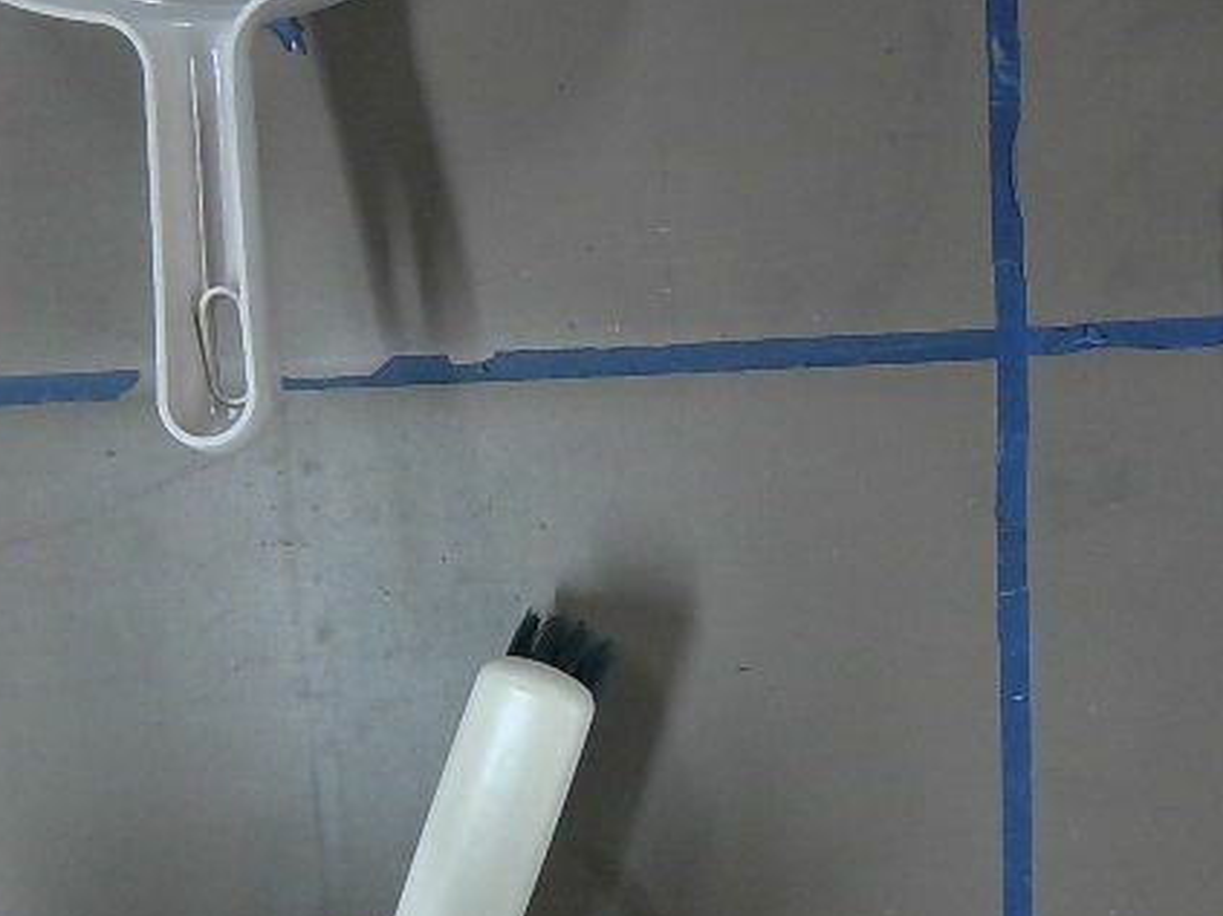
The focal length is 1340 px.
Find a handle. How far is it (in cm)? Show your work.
Pixel: (215, 379)
Edge pixels: (190, 24), (220, 451)
Apparent span = √((220 − 190)² + (451 − 24)²) = 428 px
True span ≈ 12.8 cm
Depth = focal length × true span / apparent span = 1340 × 12.8 / 428 = 40.1 cm
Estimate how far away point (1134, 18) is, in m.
0.43
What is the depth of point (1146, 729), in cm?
46.0
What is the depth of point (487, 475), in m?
0.47
